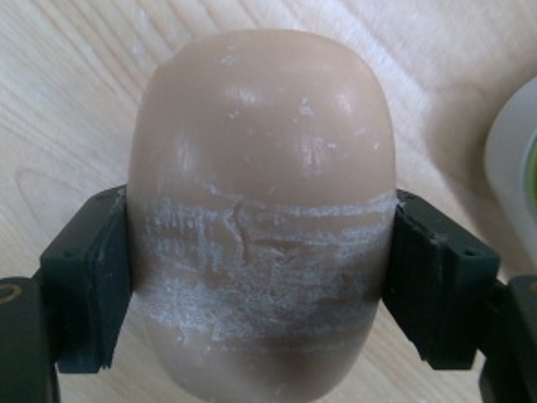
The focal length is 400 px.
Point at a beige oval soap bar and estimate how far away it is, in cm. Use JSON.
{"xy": [260, 188], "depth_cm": 7.1}
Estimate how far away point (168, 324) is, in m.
0.085
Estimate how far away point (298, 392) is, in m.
0.087
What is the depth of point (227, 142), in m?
0.070
